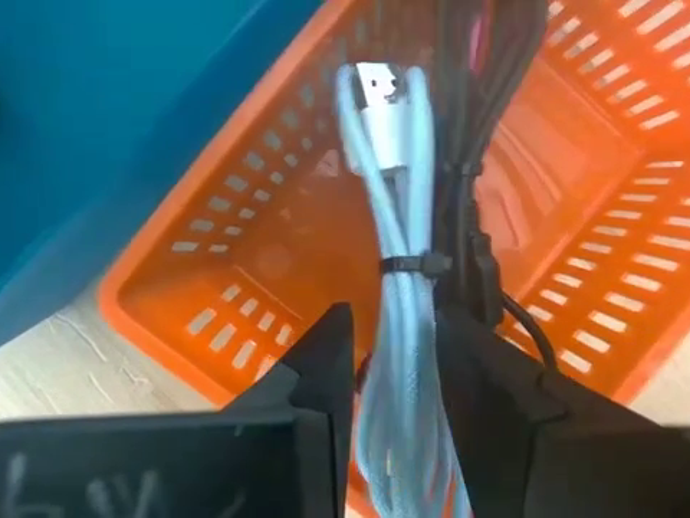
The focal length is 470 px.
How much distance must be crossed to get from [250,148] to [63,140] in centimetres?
8.7

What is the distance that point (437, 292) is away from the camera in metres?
0.114

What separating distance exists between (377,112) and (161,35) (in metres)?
0.090

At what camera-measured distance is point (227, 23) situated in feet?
0.501

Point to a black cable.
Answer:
(457, 219)

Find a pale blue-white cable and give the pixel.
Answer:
(396, 346)

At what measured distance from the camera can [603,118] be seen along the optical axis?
0.156m

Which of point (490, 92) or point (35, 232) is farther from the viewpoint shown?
point (35, 232)

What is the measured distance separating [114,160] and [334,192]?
0.073 m

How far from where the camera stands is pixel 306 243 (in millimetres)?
160

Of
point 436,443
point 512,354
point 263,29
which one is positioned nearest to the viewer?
point 512,354

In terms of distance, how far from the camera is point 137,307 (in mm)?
107

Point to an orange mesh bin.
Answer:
(577, 229)

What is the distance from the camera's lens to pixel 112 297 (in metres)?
0.100

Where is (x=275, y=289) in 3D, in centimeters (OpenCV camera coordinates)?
(-2.4, 1.1, 16.1)

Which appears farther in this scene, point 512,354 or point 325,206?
point 325,206

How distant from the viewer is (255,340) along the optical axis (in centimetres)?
13.5

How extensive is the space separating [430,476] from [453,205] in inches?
2.51

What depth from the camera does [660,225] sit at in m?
0.134

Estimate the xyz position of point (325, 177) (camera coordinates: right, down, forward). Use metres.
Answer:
(-0.006, -0.027, 0.158)
